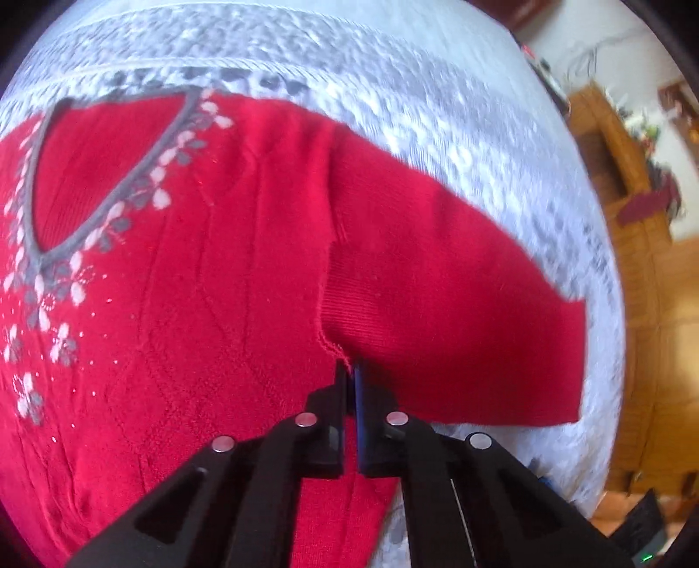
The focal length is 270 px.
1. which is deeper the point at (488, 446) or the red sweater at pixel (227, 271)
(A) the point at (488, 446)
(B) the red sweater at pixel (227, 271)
B
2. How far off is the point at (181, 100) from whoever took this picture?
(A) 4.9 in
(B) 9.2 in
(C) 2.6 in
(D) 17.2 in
A
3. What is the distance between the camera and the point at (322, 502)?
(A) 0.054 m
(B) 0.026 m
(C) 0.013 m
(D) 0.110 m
D
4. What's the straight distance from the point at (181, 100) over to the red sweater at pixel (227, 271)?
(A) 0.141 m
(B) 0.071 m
A
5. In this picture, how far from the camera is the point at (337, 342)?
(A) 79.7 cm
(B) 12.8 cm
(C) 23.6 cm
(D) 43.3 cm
B
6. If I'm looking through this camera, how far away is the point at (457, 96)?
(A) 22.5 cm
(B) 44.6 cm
A
